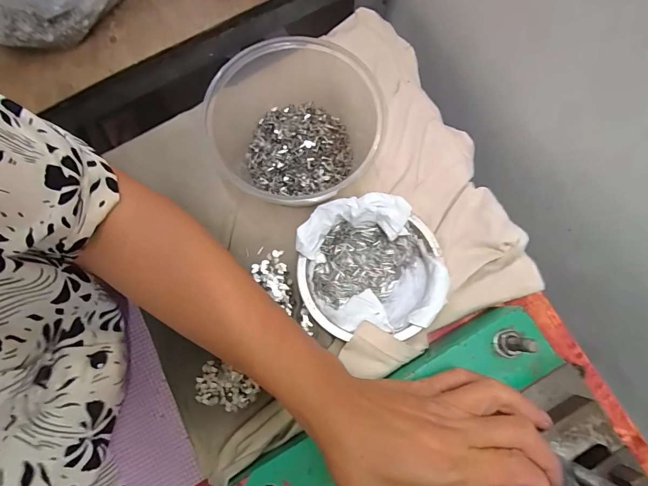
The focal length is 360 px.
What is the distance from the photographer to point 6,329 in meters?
0.202

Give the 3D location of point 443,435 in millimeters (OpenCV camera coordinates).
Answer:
(67, 109, 205)

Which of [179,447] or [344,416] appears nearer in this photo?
[344,416]

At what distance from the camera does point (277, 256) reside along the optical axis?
33.0 centimetres

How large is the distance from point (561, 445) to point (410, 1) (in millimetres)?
454

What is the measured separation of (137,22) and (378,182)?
28.0cm

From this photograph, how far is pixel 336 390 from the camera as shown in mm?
219

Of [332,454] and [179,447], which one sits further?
[179,447]

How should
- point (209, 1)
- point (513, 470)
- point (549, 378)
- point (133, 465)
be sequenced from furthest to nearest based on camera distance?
point (209, 1), point (133, 465), point (549, 378), point (513, 470)

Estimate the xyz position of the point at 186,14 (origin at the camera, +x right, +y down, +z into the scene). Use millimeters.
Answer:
(-133, -222, 351)

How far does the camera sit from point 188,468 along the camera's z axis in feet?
0.979

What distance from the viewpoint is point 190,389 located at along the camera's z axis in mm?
307

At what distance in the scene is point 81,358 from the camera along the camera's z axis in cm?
25.9

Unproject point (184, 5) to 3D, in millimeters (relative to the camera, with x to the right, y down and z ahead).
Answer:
(-136, -232, 353)

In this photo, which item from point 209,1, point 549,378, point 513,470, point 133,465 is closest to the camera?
point 513,470

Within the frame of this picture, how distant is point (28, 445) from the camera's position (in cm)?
22.9

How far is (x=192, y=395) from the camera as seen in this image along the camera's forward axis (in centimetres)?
30.6

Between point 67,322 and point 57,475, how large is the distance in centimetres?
9.7

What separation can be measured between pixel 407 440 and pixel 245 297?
12.7 centimetres

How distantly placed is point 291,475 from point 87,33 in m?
0.419

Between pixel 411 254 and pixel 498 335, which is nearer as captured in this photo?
pixel 498 335

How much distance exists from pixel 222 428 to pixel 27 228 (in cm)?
20.2

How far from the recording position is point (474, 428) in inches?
8.28
